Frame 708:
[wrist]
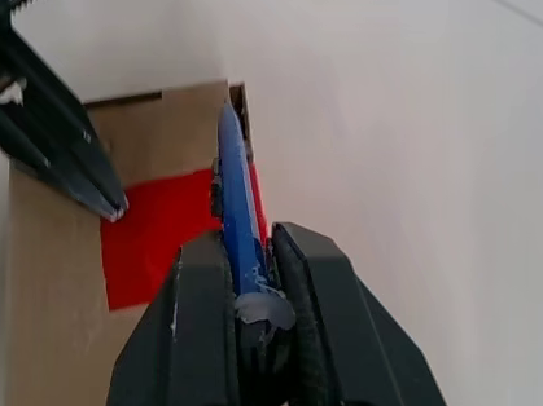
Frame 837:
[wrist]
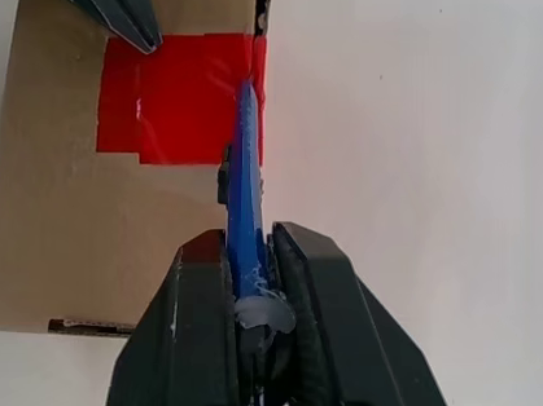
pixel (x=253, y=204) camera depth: 9.5 cm
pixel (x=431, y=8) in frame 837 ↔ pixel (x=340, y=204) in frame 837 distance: 10.7 cm
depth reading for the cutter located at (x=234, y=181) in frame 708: 10.3 cm
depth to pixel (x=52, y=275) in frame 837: 15.2 cm
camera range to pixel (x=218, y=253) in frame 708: 8.1 cm
